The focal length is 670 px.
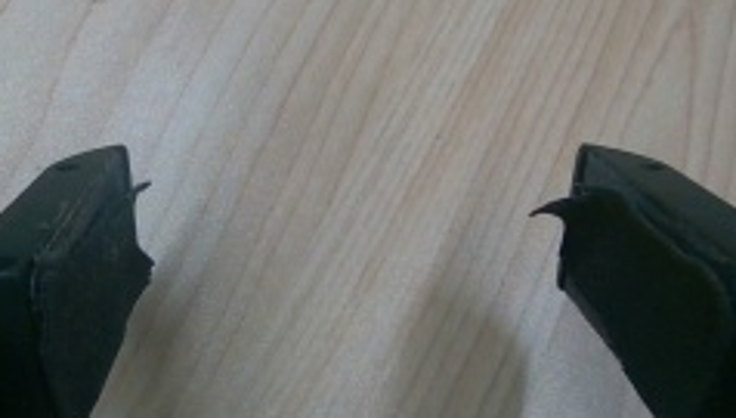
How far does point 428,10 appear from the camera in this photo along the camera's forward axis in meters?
0.14

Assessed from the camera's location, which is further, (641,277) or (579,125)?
(579,125)

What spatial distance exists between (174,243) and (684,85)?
0.365 feet

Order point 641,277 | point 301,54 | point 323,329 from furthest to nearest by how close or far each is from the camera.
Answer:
point 301,54
point 323,329
point 641,277

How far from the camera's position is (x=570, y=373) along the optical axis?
114 millimetres

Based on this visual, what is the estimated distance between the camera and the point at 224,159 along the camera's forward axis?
119mm

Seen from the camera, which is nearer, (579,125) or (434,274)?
(434,274)

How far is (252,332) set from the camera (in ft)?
0.35

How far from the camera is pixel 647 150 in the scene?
139mm

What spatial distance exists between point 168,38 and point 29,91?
28mm

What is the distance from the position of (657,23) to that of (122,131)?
0.389 feet

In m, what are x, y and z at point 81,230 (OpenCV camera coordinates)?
(-0.033, 0.003, 0.075)

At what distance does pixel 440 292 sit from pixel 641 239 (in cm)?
3.7

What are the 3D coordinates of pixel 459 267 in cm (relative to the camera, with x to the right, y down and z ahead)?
(1.5, 1.0, 11.8)

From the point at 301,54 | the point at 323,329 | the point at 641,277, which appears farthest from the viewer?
the point at 301,54

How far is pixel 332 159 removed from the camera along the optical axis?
123 millimetres

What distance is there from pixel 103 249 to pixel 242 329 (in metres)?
0.03

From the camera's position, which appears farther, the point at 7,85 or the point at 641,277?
the point at 7,85

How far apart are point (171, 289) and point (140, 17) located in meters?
0.06

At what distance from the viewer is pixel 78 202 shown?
0.08 m

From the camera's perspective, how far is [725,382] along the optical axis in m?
0.07

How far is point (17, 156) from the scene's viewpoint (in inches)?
4.39

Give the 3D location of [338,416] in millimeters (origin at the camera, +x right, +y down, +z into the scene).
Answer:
(-5, 32, 102)
